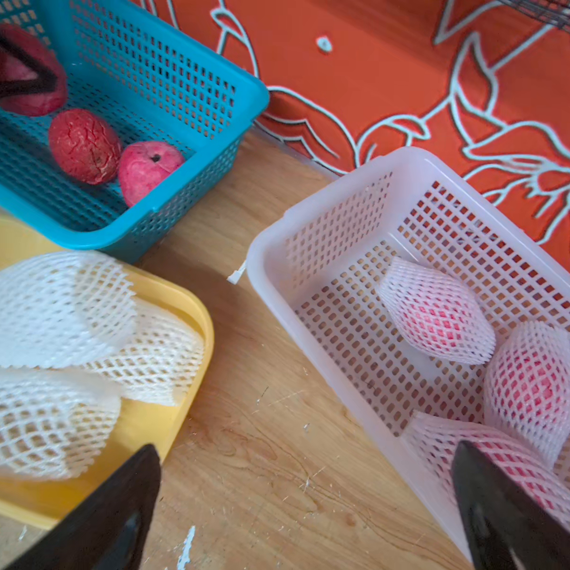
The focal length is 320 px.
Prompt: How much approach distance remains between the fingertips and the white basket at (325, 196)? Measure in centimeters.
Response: 24.0 cm

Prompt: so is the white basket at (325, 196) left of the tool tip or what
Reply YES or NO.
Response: NO

